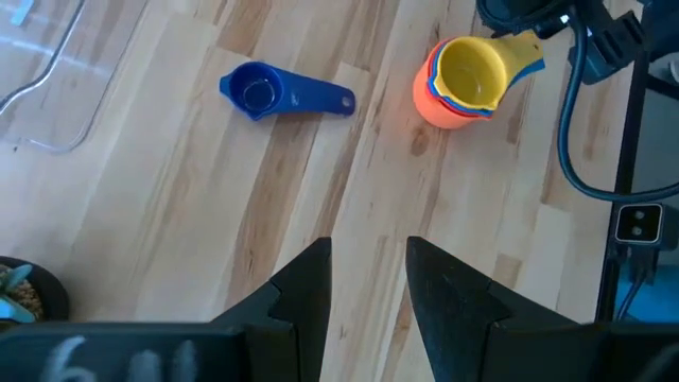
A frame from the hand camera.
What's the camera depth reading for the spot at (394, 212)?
about 0.362 metres

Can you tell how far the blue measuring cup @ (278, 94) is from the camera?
about 0.340 metres

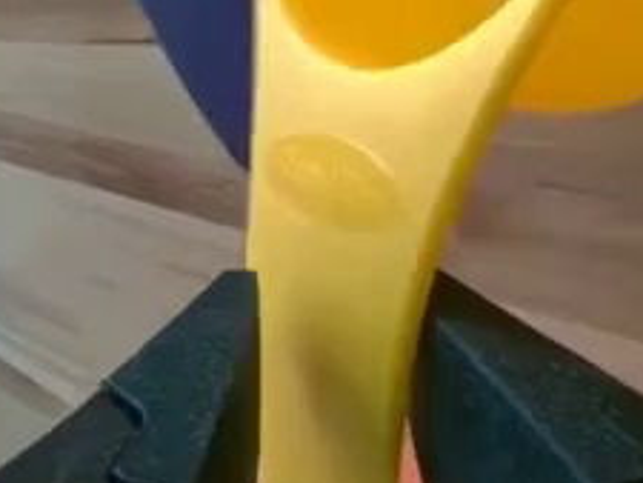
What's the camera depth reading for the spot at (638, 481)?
about 0.064 metres

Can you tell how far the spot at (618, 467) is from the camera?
about 0.066 metres

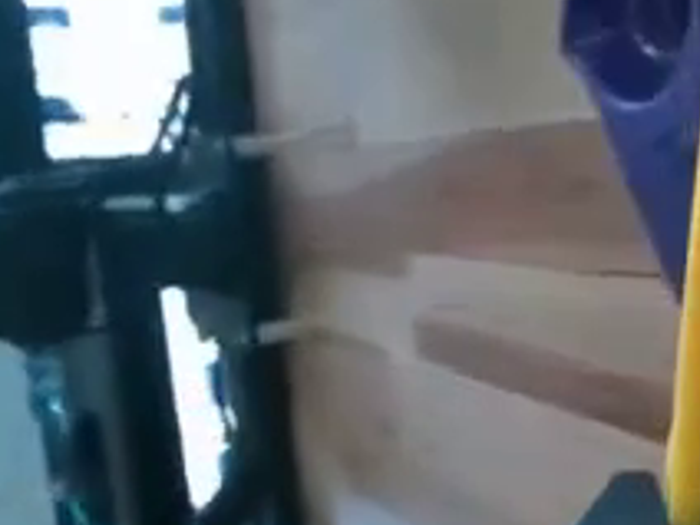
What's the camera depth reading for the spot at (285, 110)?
about 0.595 metres

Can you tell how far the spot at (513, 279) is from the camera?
about 0.355 metres

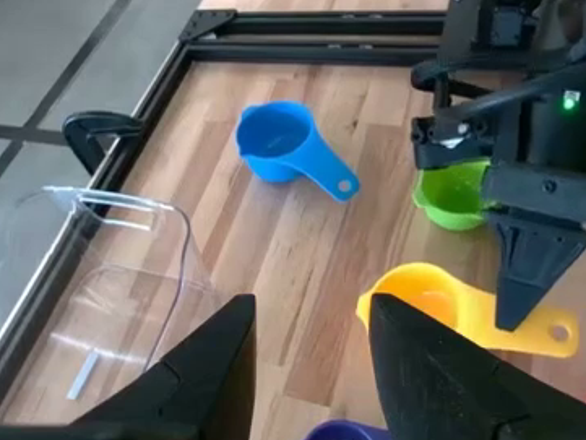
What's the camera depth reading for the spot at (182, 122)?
about 0.608 metres

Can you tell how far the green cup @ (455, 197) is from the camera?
about 0.455 metres

